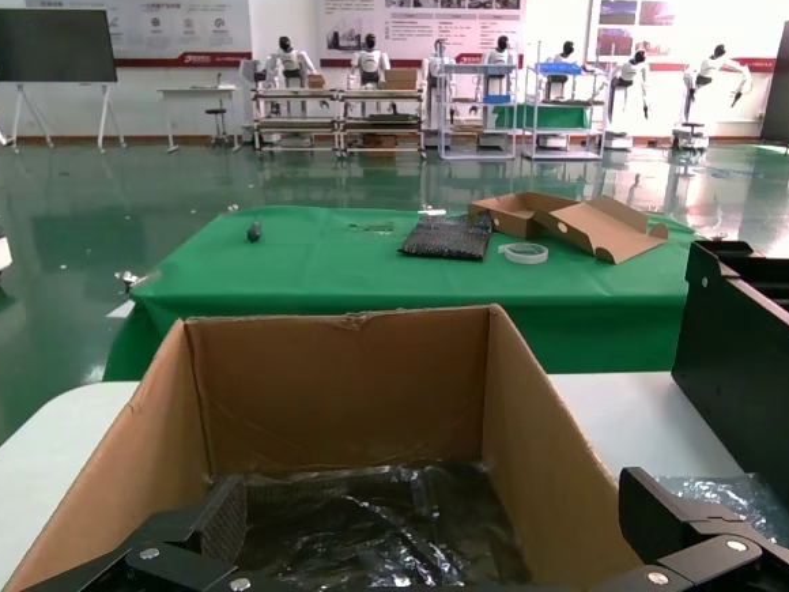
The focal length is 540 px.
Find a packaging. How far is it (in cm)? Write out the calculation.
Position in the image: (606, 227)
Edge pixels: (494, 197), (660, 243)
Size in the image = √((660 - 494)² + (243 - 197)²) = 172 px
Physical size ≈ 41.0 cm
Depth = focal length × physical size / size in the image = 540 × 41.0 / 172 = 128.7 cm
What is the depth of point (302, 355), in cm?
41.2
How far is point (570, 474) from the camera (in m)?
0.280
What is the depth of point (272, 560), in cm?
36.0
